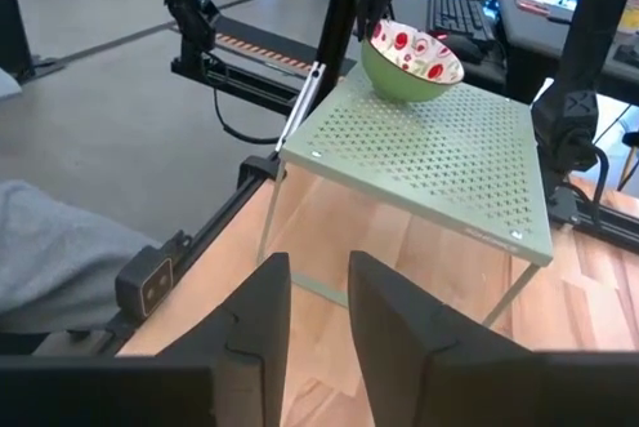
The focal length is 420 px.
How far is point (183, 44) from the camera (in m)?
0.747
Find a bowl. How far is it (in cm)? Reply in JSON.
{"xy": [391, 59], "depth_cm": 48.3}
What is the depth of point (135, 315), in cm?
37.2
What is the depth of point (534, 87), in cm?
95.0
